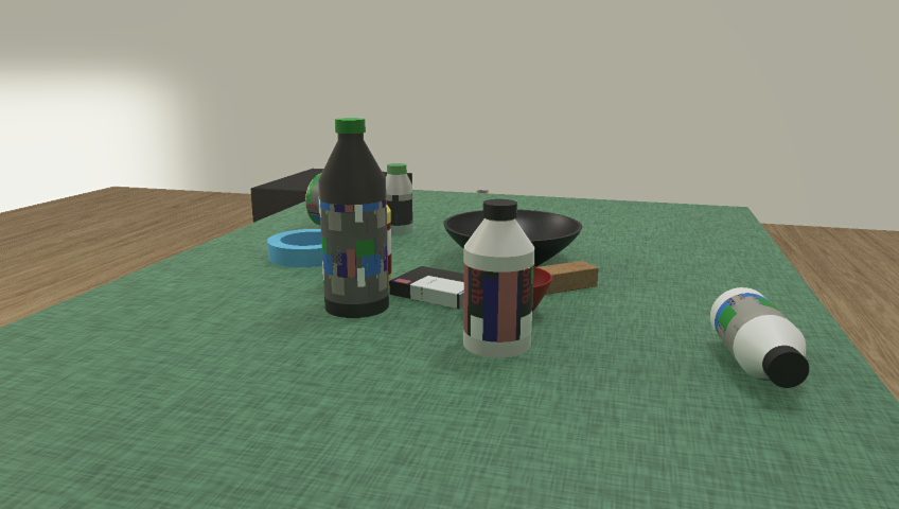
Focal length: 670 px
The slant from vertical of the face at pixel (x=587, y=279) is 0°.
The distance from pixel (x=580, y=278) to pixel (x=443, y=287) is 16.4cm.
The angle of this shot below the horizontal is 16°.
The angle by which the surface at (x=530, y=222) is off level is 51°.
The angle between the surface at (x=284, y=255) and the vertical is 0°.
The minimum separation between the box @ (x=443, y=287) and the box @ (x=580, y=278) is 5.4cm.
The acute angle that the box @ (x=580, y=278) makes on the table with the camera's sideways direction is 25°.
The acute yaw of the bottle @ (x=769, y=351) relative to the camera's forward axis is 6°.
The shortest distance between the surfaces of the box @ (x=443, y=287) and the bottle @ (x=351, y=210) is 1.5cm.
